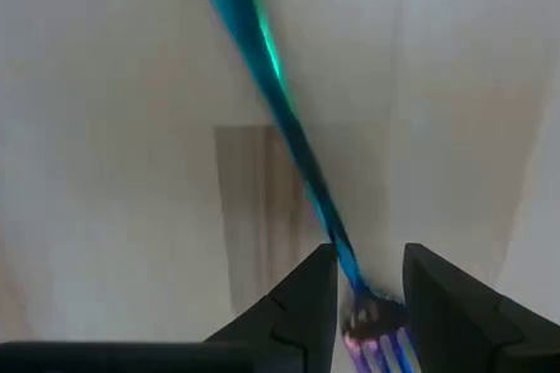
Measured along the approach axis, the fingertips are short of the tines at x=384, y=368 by 2 centimeters.
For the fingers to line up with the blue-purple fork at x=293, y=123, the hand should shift 2 centimeters left.
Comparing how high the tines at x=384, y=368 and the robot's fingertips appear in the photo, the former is lower.
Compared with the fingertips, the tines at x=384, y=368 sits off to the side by 1 centimeter right.
